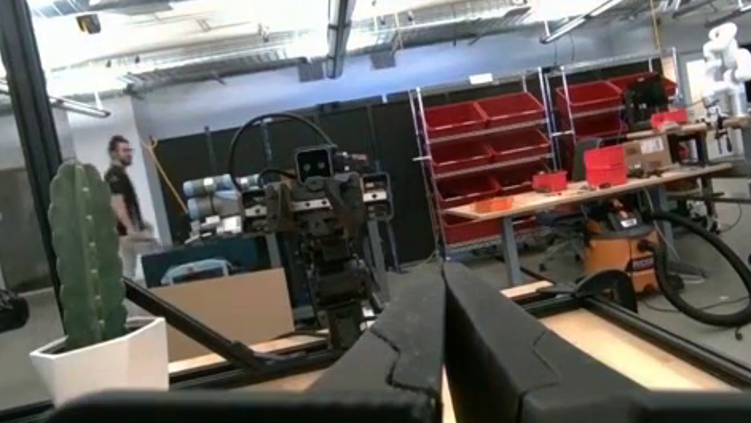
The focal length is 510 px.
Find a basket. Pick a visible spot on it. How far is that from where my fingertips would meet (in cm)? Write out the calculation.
Where the fingertips would meet: at (435, 281), depth ≈ 10.9 cm
Basket: at (605, 158), depth ≈ 344.8 cm
Forward = object depth − fingertip depth = 344.8 − 10.9 = 333.9 cm
Right of the fingertips ≈ 147.5 cm
Down from the fingertips ≈ -25.8 cm
Total distance = √(forward² + right² + down²) = √(333.9² + 147.5² + (-25.8)²) = 365.9 cm
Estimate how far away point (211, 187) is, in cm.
274.0
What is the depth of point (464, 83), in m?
4.997
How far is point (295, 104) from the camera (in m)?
5.263
